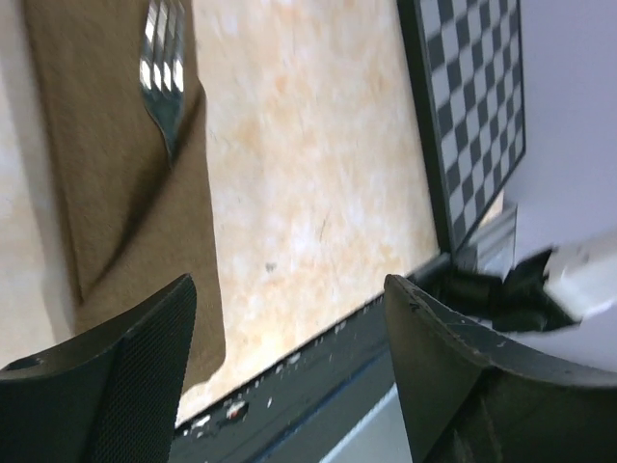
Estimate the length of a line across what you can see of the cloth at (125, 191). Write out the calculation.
True size ≈ 7.7 cm
Opposite edges: (62, 201), (208, 179)
Size in pixels = √((208 − 62)² + (201 − 179)²) = 148 px
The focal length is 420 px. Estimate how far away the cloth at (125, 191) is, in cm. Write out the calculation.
Distance = focal length × true size / size in pixels = 420 × 7.7 / 148 = 21.9 cm
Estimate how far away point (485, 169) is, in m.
0.56
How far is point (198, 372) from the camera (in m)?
0.24
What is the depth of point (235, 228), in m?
0.28
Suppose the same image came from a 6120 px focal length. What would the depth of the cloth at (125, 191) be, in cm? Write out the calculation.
Distance = focal length × true size / size in pixels = 6120 × 7.7 / 148 = 318.4 cm
